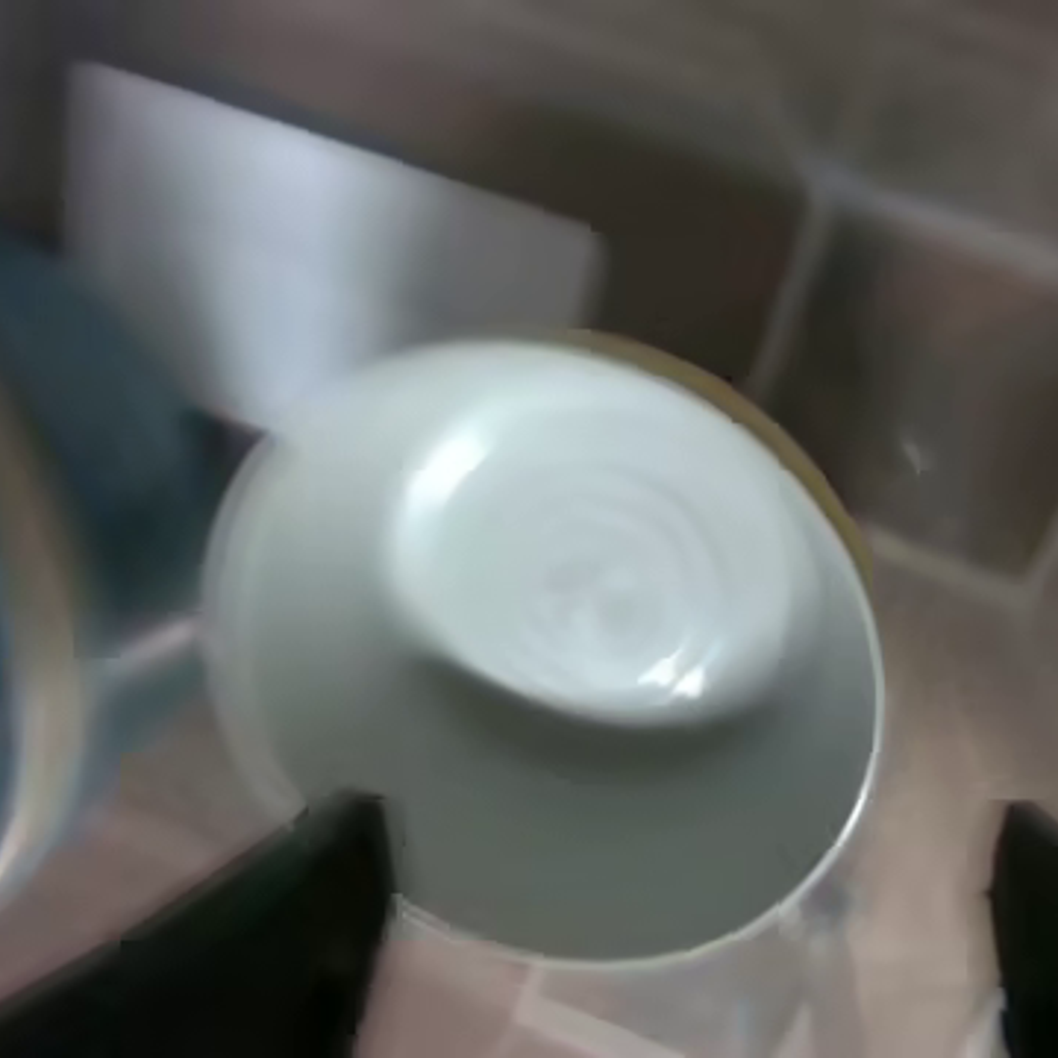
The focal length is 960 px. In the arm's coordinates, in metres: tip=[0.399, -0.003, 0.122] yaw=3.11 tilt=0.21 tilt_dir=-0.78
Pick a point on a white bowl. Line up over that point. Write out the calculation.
White bowl: pixel (553, 636)
Spot straight below the gripper: (760, 556)
Offset right in the image: about -0.045 m
Offset up in the image: about -0.022 m
Image right, in the arm's axes = (cos(yaw), sin(yaw)) = (cos(3.11), sin(3.11)) = (-1.000, 0.032)
Image up, in the arm's axes = (-sin(yaw), cos(yaw)) = (-0.032, -1.000)
Move = offset right * image right + offset up * image up = -0.045 * (-1.000, 0.032) + (-0.022) * (-0.032, -1.000) = (0.046, 0.021) m
Target = tip + move = (0.399, -0.003) + (0.046, 0.021) = (0.445, 0.018) m
Length of the move = sqrt(0.046^2 + 0.021^2) = 0.051 m
Already lined up (within 0.02 m)? 0.051 >= 0.02, so no
